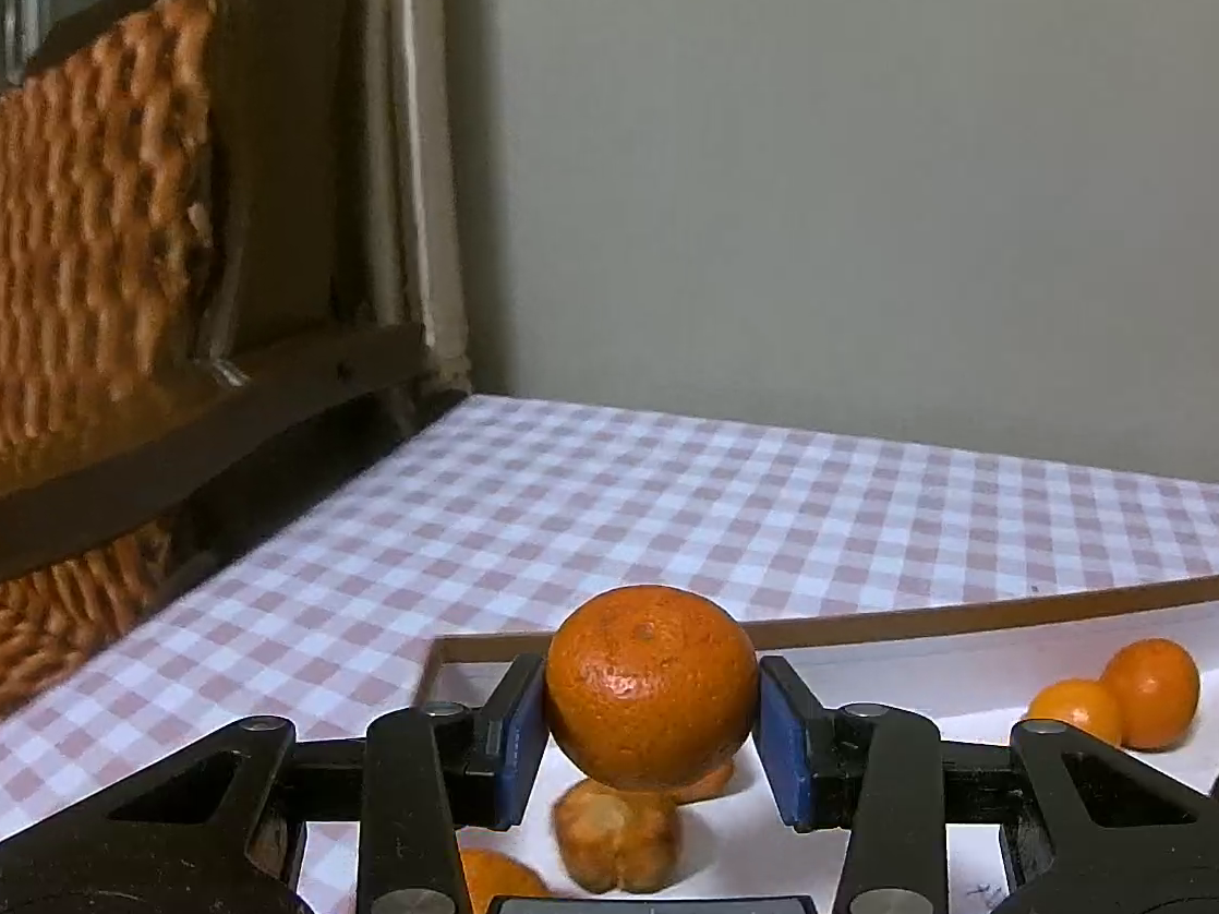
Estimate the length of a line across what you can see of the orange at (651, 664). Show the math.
Physical size ≈ 3.7 cm
Edges: (651, 586), (651, 790)
Size in pixels = 790 - 586 = 204 px
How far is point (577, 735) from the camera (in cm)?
13.3
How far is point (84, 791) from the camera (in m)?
0.220
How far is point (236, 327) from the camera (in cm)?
47.1
